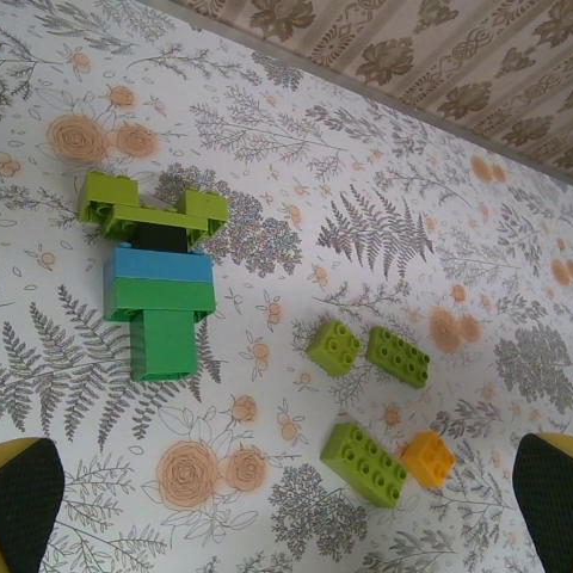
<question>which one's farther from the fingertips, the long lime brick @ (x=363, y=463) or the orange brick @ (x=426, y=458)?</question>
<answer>the orange brick</answer>
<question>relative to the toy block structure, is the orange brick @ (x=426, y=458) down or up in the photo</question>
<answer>down</answer>
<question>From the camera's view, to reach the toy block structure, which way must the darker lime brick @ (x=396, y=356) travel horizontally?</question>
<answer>left</answer>
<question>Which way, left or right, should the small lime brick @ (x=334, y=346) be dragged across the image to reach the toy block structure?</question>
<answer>left</answer>
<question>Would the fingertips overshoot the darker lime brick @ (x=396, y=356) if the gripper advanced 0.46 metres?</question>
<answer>yes</answer>
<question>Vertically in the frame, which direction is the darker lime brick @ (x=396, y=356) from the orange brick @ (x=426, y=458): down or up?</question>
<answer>up</answer>
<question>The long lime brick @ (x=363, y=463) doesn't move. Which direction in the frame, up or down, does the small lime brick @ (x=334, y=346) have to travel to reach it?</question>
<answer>down</answer>
